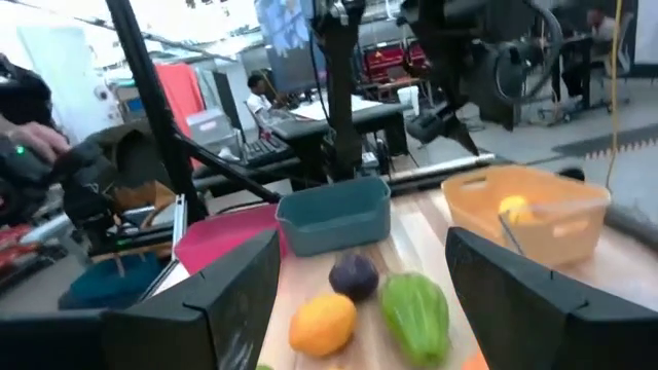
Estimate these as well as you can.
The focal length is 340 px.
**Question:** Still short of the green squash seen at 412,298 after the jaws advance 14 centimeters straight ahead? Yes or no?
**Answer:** yes

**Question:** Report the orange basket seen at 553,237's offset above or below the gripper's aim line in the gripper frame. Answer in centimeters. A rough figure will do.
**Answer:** 13 centimeters down

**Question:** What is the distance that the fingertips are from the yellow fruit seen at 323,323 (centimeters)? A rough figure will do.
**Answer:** 27 centimeters

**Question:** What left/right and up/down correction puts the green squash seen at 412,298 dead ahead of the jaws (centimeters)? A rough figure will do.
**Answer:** 7 centimeters to the right and 17 centimeters down

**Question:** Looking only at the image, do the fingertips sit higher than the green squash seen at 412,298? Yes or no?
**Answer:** yes

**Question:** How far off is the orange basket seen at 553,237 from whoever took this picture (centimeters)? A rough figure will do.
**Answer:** 39 centimeters

